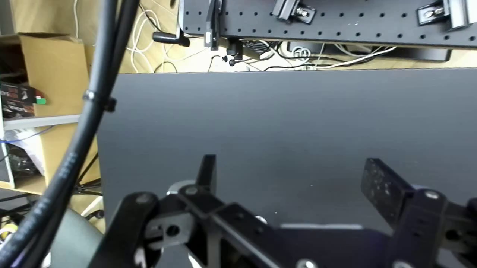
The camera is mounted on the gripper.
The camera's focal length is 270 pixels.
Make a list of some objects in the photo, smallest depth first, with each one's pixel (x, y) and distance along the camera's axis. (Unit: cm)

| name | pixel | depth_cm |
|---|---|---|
| black perforated metal plate | [395, 22] | 42.7 |
| white cable | [304, 54] | 122.9 |
| black product box | [16, 99] | 131.3 |
| cardboard box | [56, 65] | 151.5 |

